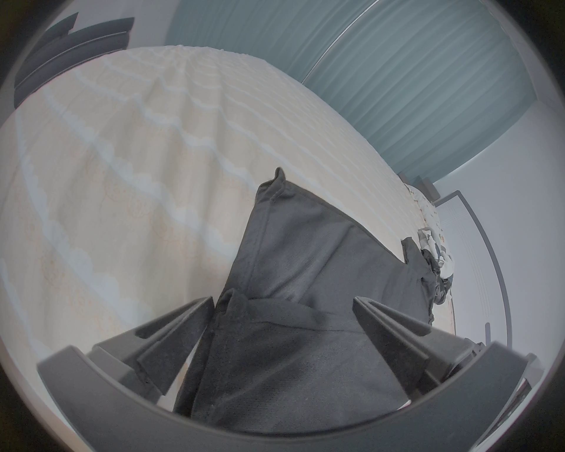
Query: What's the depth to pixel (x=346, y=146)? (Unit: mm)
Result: 462 millimeters
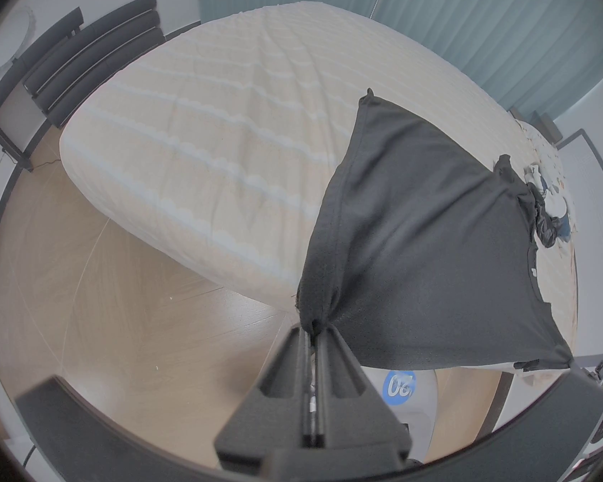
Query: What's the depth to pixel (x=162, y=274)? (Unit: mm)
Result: 555 millimeters
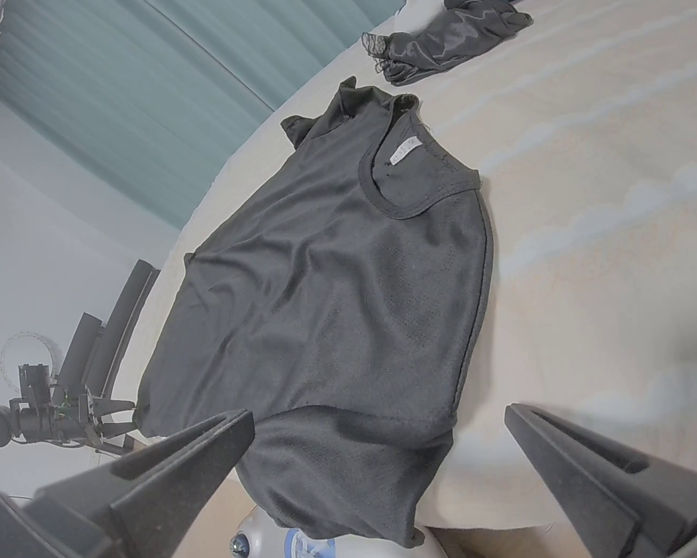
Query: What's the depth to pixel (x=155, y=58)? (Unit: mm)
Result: 1208 millimeters
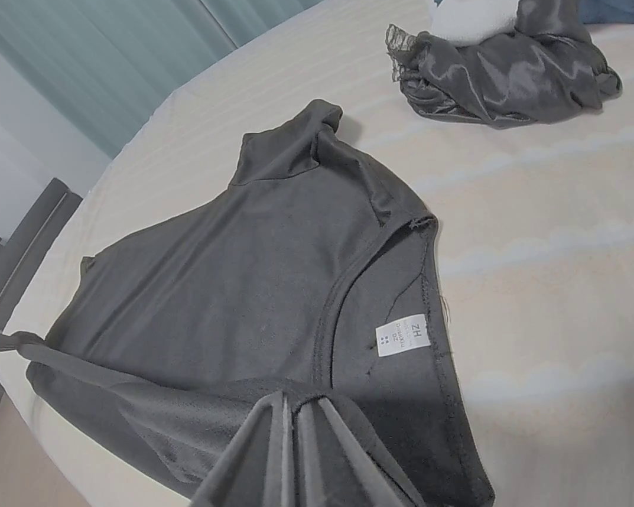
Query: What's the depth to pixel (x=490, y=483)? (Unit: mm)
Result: 117 millimeters
